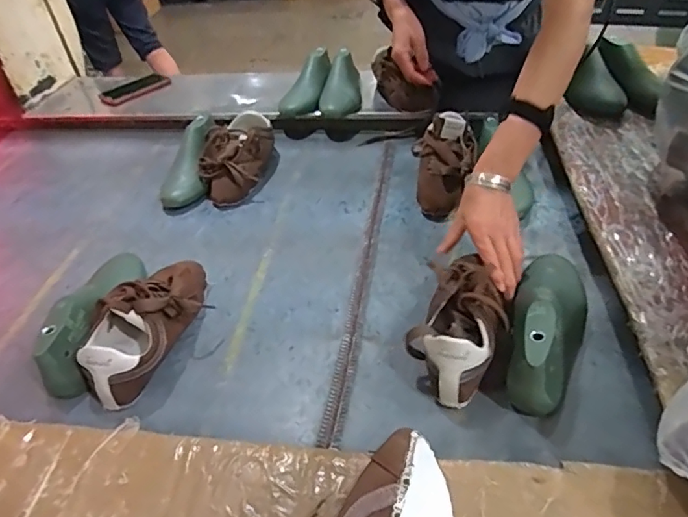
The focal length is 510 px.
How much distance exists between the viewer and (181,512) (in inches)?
18.06

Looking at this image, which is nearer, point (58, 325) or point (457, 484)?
point (457, 484)

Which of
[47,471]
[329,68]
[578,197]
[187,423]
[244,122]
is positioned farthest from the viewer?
[329,68]

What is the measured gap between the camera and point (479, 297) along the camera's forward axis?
1.917ft

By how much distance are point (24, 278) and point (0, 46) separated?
697 mm

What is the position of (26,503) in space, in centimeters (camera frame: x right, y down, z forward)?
(-29.9, 23.1, 47.8)

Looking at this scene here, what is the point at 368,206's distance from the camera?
885 millimetres

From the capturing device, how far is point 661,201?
0.76 meters

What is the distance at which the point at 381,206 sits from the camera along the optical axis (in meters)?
0.88

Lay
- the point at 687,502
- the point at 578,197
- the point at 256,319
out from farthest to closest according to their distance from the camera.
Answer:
1. the point at 578,197
2. the point at 256,319
3. the point at 687,502

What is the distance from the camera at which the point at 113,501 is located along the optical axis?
0.47 m

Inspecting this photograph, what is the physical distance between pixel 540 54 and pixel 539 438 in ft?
1.56

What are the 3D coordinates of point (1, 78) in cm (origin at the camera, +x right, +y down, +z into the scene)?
(-83.2, -43.7, 123.1)

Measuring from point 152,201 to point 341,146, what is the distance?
39.5 cm

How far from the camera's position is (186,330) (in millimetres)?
693

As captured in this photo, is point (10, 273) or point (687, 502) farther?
point (10, 273)

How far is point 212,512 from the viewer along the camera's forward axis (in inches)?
17.92

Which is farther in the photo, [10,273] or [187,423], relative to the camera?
[10,273]

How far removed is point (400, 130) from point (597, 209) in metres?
0.45

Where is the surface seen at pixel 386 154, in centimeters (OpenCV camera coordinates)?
(8.6, -20.9, 102.2)

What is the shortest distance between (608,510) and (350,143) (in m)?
0.82

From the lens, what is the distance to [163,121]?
1202mm

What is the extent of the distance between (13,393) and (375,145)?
0.75 meters
